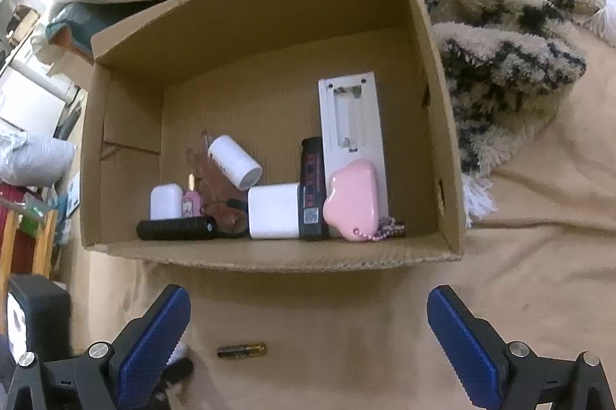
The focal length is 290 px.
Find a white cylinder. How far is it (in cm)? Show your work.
Position in the image: (234, 162)
Edges: (223, 172), (245, 151)
Size in the image = sqrt((245 - 223)^2 + (172 - 151)^2) = 30 px
Physical size: about 2.6 cm
Depth = focal length * physical size / size in the image = 290 * 2.6 / 30 = 25.1 cm
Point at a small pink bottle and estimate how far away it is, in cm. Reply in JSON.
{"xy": [192, 201], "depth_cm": 26.3}
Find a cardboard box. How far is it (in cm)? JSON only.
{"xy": [234, 57], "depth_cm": 25.5}
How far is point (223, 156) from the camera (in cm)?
23.8
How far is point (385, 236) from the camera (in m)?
0.188
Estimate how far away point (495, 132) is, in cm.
18.8
